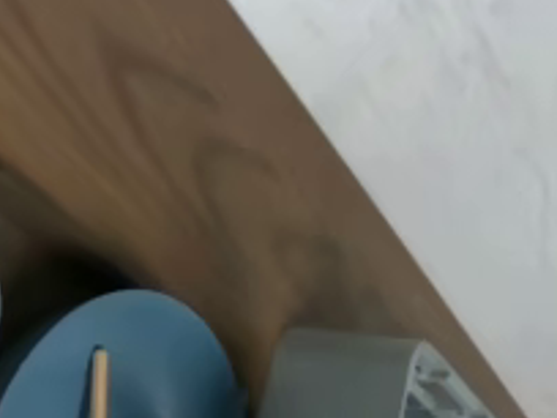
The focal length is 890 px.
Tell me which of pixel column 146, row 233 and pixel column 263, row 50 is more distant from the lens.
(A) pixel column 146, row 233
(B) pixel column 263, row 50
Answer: (B) pixel column 263, row 50
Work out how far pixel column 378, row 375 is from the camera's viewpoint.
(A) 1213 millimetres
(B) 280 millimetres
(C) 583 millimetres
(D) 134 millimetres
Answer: (C) 583 millimetres
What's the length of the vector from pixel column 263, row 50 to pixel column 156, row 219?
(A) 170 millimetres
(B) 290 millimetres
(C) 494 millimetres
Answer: (A) 170 millimetres
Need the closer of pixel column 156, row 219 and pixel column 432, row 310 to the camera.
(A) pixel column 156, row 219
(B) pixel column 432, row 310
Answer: (A) pixel column 156, row 219
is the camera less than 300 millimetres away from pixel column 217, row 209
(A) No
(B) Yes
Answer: (A) No
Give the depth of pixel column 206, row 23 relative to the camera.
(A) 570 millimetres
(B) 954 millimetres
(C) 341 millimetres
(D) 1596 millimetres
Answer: (A) 570 millimetres
